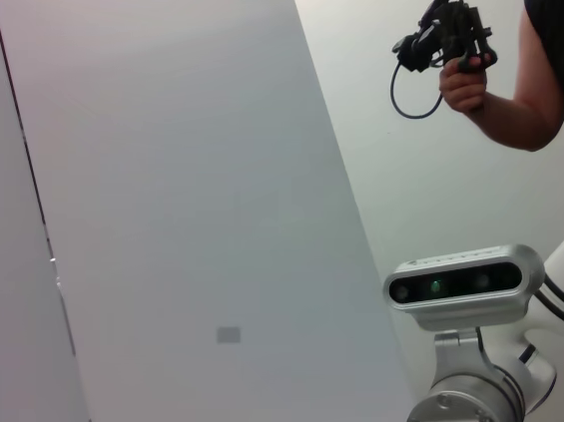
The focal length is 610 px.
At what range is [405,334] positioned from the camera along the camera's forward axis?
183.7cm

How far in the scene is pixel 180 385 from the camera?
755mm

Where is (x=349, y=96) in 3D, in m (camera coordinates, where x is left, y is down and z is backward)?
(-0.234, -0.397, -2.096)

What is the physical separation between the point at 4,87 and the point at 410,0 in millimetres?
1629

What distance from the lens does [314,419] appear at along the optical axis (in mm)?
739

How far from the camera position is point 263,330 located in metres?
0.76

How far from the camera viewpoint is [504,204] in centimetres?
199.1

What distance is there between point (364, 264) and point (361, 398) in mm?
162

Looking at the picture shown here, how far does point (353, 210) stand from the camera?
787 mm

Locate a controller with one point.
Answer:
[448, 37]

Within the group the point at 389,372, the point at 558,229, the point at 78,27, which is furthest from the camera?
the point at 558,229

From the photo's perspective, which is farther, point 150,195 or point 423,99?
point 423,99

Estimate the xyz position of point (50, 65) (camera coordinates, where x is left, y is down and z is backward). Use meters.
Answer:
(0.319, -0.201, -0.846)

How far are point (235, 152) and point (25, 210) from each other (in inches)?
10.85

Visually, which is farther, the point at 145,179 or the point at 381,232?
the point at 381,232

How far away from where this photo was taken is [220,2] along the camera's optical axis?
0.85m

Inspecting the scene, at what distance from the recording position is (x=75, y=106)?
83.2 cm

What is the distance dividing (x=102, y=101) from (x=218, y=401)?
425mm
